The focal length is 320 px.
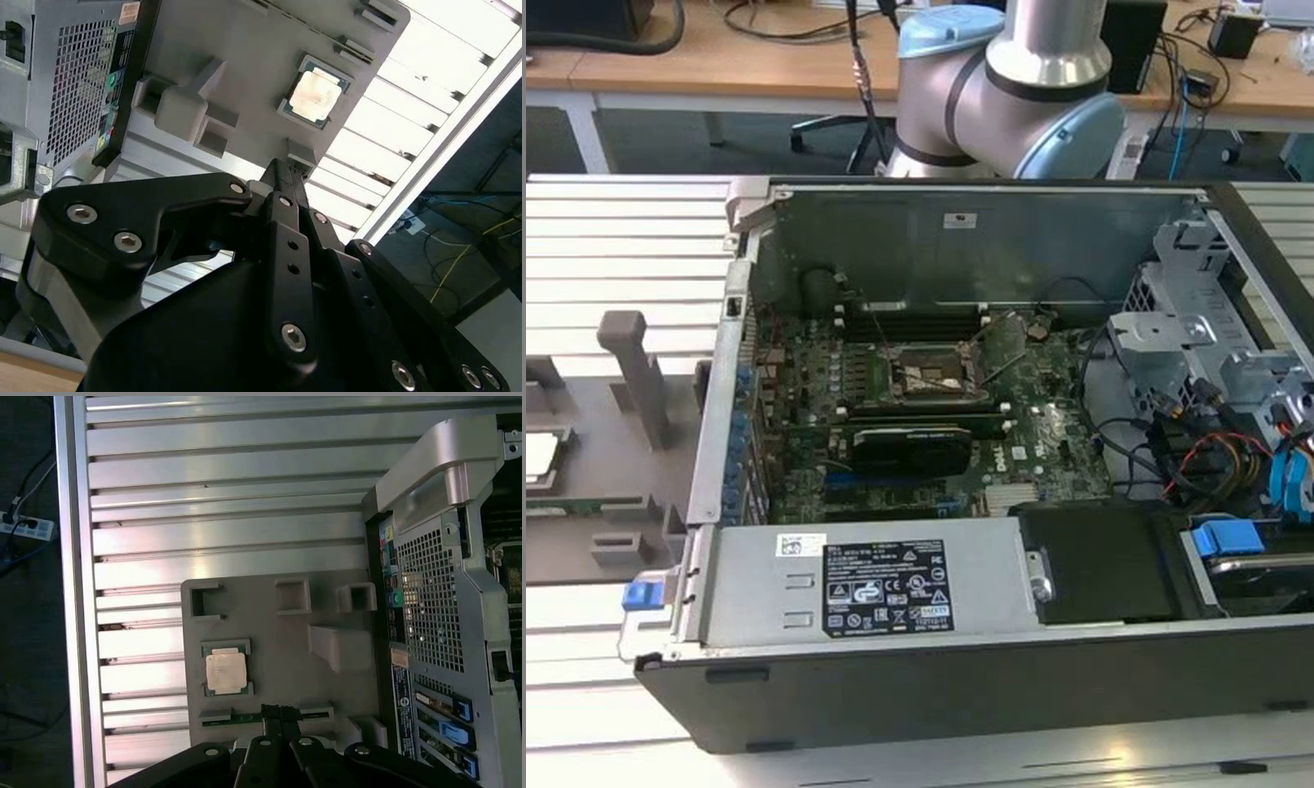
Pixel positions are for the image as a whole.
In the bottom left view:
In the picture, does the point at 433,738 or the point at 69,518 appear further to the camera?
the point at 69,518

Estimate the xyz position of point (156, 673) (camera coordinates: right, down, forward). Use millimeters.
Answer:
(-119, 89, 368)

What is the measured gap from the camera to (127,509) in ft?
1.23

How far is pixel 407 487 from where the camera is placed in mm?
264

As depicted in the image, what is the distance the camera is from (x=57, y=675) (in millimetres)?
1161

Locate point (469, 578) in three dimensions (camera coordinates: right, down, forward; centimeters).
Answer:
(14.4, -1.2, 22.1)

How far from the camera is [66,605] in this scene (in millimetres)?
367

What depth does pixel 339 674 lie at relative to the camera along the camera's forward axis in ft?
1.20

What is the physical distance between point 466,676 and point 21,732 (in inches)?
56.71

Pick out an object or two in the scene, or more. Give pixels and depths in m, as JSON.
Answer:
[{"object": "cpu", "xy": [225, 669], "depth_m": 0.349}]

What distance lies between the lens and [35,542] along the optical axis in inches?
45.72

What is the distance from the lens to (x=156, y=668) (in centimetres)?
36.8

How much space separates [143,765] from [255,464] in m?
0.37

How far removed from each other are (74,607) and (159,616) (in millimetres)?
98

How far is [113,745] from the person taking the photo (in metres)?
0.36

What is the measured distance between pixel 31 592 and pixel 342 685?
1.23 metres

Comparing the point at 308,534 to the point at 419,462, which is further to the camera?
the point at 308,534

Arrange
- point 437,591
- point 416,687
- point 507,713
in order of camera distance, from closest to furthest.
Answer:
1. point 507,713
2. point 437,591
3. point 416,687
